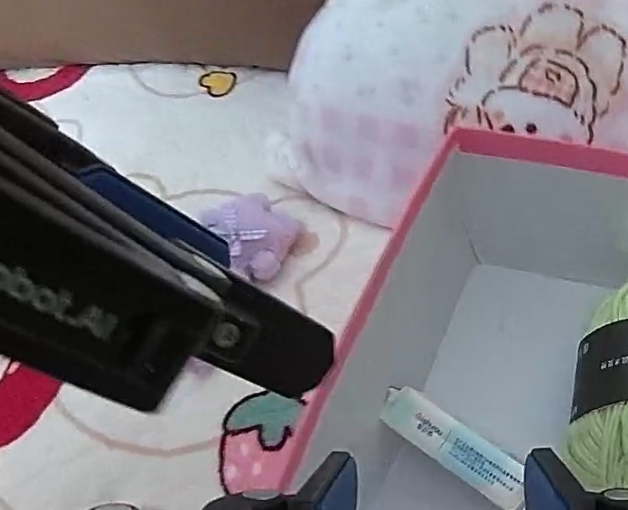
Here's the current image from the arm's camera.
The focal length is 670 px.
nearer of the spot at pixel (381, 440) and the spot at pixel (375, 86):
The spot at pixel (381, 440)
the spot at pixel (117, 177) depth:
0.17 meters
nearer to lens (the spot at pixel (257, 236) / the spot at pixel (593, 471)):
The spot at pixel (593, 471)
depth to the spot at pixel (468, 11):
0.37 meters
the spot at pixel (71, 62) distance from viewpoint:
0.66 meters
